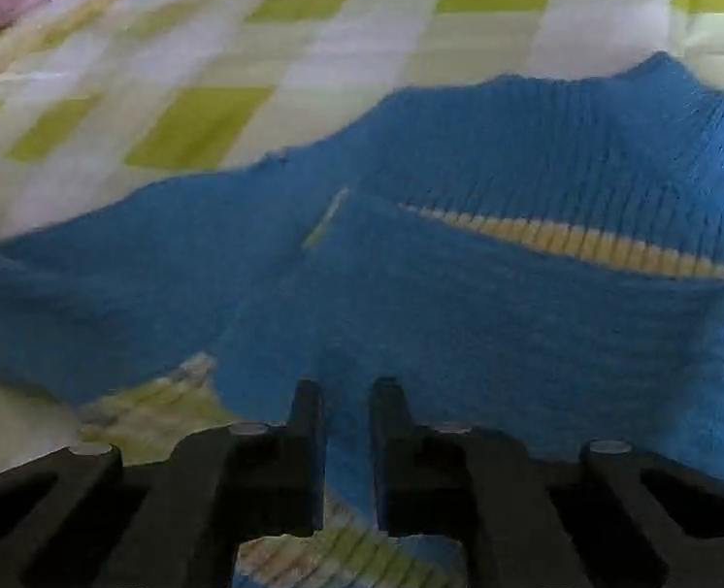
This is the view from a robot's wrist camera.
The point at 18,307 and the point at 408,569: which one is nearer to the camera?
The point at 408,569
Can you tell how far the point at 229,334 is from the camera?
Approx. 216 mm
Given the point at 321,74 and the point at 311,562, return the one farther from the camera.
The point at 321,74
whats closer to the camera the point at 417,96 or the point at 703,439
The point at 703,439
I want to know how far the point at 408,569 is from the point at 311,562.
Approx. 25 mm
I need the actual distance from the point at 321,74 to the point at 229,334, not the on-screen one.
Approx. 154 mm
